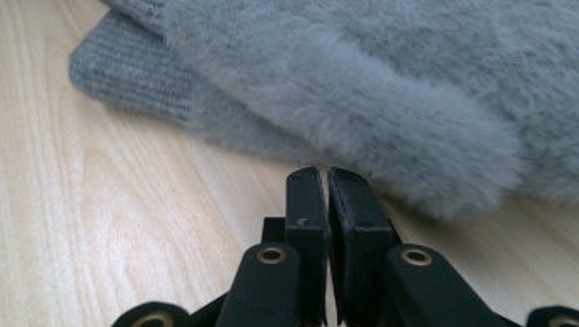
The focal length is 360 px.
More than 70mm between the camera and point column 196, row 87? Yes
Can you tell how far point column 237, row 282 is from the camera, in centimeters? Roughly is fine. Approx. 6cm
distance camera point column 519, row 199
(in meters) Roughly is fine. Approx. 0.13m
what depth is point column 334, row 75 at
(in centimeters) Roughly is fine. Approx. 12cm
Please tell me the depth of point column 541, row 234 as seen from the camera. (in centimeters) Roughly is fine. Approx. 13cm
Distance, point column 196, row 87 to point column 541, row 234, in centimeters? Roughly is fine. Approx. 14cm
